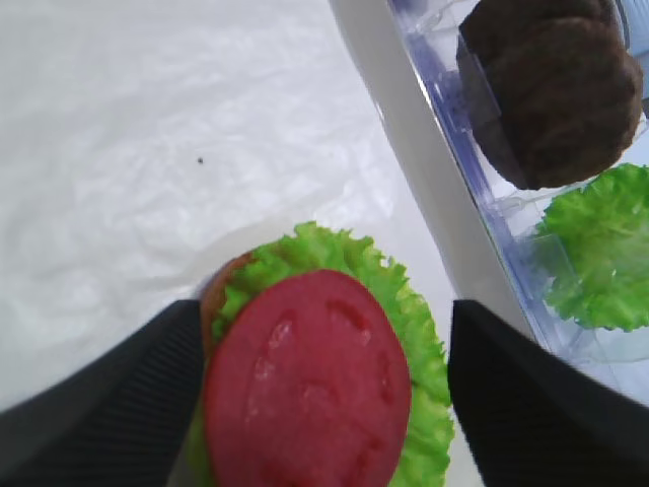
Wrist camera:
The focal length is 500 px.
The tomato slice: lateral and vertical shift needed to align the TCP? Use a full sentence. For the TCP to aim directly at the tomato slice, the required in-plane correction is 0.3 inches left and 1.6 inches down.
From this vantage point, how far off is the tomato slice? Use a full sentence. In camera coordinates, the tomato slice has a depth of 6.4 inches.
Give me the range from the camera to the lettuce leaf @ (316,248). Use a full sentence. From where the picture was taken, the lettuce leaf @ (316,248) is about 7.3 inches away.
